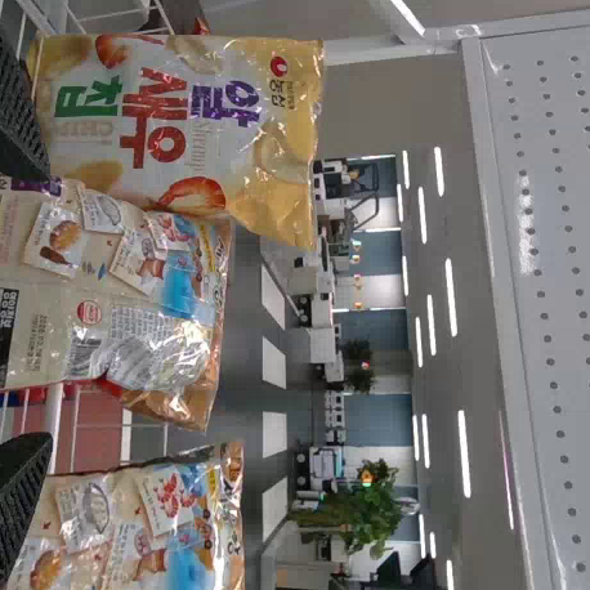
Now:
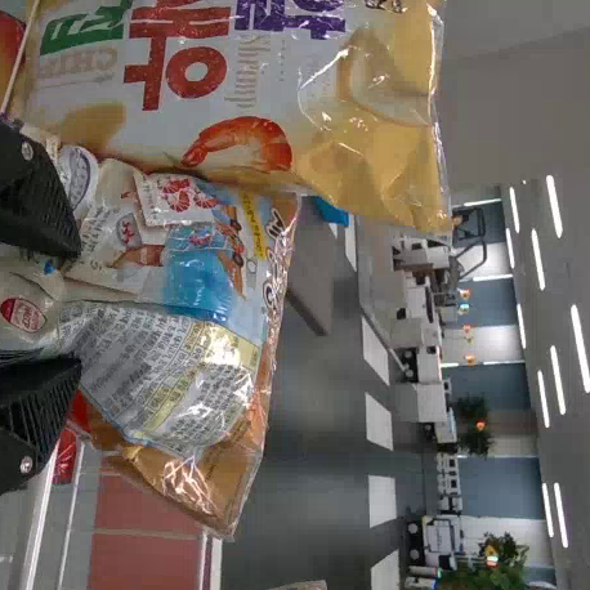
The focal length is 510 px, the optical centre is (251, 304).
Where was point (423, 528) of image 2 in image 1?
[309, 458]
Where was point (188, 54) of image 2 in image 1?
[161, 131]
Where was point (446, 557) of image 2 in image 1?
[328, 481]
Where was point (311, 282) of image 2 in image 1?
hidden
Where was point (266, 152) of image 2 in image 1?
[210, 199]
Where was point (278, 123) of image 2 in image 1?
[218, 181]
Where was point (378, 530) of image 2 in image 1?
[270, 460]
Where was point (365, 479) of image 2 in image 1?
[260, 416]
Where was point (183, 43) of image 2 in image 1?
[158, 122]
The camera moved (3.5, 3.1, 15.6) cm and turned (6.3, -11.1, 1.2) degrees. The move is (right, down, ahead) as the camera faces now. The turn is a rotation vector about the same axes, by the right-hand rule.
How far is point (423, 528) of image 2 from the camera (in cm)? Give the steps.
In image 1: (309, 458)
Lens distortion: small
Without the rotation = (309, 458) rotated by (-6.3, 11.1, -1.2) degrees = (422, 528)
Parallax in x = 422 − 423 = -1 px, too small to triangulate
Depth by eye ≈ 653.5 cm
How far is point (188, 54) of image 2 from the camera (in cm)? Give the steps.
In image 1: (161, 131)
Lens distortion: small
Without the rotation = (161, 131) rotated by (-6.3, 11.1, -1.2) degrees = (259, 195)
Parallax in y = 195 − 54 = 141 px
Pixels from centre = 195 − 304 = -109 px
Depth = (focal length × move down − pixels from centre × move ahead) / parallax = (510 × 3.1 − (-109) × 15.6) / 141 = (1581 − (-1700.4)) / 141 = 3281.4 / 141 = 23.3 cm
